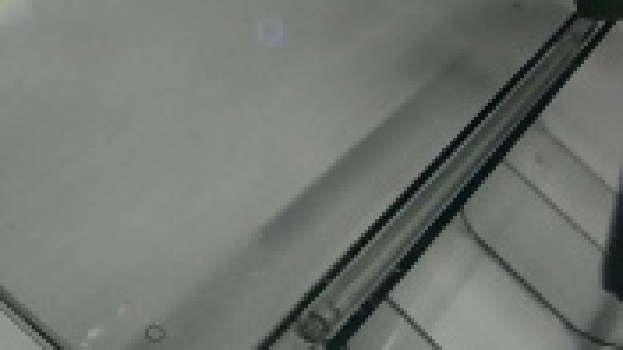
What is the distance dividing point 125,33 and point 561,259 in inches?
5.30

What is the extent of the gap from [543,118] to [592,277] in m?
0.056

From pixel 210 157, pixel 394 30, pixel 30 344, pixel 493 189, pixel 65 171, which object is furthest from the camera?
pixel 394 30

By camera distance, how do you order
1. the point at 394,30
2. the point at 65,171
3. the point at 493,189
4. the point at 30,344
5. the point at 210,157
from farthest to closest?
the point at 394,30 → the point at 493,189 → the point at 210,157 → the point at 65,171 → the point at 30,344

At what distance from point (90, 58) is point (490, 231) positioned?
4.60 inches

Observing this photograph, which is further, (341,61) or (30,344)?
(341,61)

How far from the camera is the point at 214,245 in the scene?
0.178 metres

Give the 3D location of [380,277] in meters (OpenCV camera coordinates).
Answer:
(0.011, 0.017, 0.137)

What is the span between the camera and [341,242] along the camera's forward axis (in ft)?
0.638

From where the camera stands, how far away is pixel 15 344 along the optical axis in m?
0.145

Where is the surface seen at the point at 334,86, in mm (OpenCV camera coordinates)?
(6, -26, 226)

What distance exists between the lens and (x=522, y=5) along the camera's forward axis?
0.297 metres

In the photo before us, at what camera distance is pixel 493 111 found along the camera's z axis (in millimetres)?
179

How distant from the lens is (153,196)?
178 mm

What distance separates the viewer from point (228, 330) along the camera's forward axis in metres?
0.168

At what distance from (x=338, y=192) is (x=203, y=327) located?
56 millimetres

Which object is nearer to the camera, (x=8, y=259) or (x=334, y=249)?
(x=8, y=259)

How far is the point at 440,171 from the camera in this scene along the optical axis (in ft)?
0.528

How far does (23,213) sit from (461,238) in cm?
11.5

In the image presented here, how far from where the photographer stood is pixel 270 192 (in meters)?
0.194

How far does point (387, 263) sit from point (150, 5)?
11.1 cm

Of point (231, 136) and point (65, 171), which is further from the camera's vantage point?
point (231, 136)

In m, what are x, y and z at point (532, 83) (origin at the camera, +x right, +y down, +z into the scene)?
(0.051, -0.022, 0.190)
